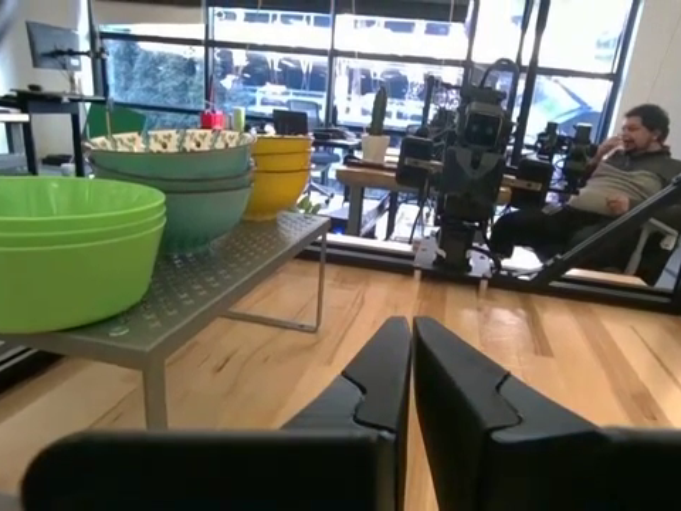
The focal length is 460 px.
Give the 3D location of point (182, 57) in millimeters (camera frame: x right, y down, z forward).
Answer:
(-1389, -1747, 4148)

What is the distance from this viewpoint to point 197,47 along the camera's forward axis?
4093 mm

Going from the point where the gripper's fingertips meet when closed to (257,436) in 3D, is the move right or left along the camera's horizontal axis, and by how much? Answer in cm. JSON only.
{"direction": "left", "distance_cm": 2.4}

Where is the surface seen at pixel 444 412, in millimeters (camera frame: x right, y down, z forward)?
(18, 26, 76)

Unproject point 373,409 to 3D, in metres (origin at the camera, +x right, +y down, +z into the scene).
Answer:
(0.005, 0.021, 0.063)

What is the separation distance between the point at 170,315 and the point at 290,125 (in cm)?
385.6

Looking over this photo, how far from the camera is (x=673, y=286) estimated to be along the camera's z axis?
2.248 feet

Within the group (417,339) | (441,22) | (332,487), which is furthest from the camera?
(441,22)

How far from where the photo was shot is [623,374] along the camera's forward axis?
49.2 cm

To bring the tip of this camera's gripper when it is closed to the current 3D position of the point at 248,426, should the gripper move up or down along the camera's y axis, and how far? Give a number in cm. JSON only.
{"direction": "down", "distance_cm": 11.9}

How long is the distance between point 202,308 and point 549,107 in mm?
3816

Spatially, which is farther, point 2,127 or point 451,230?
point 2,127

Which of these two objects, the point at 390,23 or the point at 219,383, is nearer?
the point at 219,383

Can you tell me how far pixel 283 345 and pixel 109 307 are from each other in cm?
28.6

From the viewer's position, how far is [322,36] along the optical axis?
3.817 m

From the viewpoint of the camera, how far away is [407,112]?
3.753 meters

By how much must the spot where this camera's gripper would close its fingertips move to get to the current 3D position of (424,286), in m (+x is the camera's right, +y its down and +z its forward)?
(0.116, 0.028, 0.610)

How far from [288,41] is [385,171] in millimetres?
2425

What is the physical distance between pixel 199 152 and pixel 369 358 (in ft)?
0.852

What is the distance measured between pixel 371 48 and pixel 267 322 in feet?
11.918

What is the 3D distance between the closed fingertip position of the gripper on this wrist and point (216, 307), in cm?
19.6

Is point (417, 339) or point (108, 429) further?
point (108, 429)

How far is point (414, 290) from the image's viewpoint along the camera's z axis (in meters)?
0.695

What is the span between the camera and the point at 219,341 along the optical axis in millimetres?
507

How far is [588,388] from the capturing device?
1.505 ft

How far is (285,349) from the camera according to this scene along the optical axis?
49.9 cm

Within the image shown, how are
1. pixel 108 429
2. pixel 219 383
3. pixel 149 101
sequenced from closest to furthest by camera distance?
pixel 108 429
pixel 219 383
pixel 149 101
